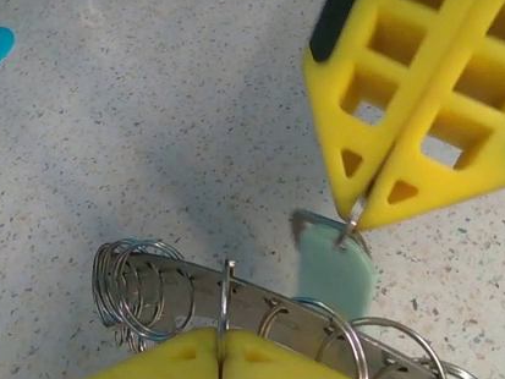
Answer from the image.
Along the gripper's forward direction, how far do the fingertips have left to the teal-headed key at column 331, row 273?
~1.1 inches.
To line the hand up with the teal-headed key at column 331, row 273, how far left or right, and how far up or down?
Right by 1.1 inches, up by 0.0 inches.
